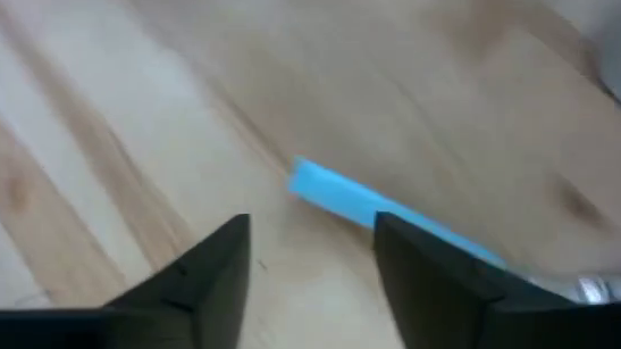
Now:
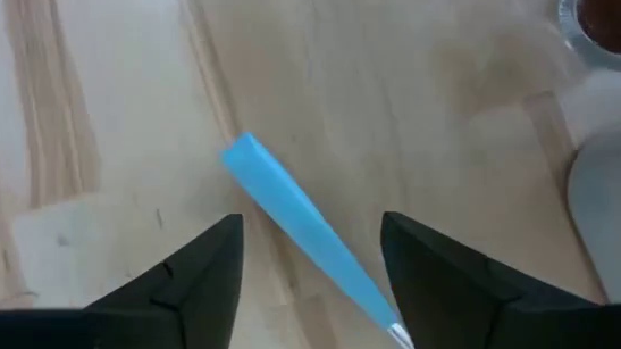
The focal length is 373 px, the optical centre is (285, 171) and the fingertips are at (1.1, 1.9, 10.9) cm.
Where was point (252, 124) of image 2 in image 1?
[297, 154]
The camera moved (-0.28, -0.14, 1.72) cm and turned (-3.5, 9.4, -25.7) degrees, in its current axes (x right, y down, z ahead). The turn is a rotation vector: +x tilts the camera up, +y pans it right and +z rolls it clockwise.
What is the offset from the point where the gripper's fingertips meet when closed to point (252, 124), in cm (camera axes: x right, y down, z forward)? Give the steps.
In image 1: (297, 154)
Lens distortion: small
Without the rotation = (297, 154) rotated by (3.5, -9.4, 25.7) degrees = (249, 125)
Parallax in x = 249 - 252 = -3 px, too small to triangulate
Depth: about 14.6 cm
Right of the camera = (x - centre x) * depth / focal length = (252 - 285) * 14.6 / 373 = -1.3 cm
Down from the camera = (y - centre y) * depth / focal length = (124 - 171) * 14.6 / 373 = -1.8 cm
From the fingertips = (right, down, depth) - fingertips = (-1.3, -1.8, 14.6) - (1.1, 1.9, 10.9) = (-2.4, -3.7, 3.7) cm
Is that point where the fingertips would close? no
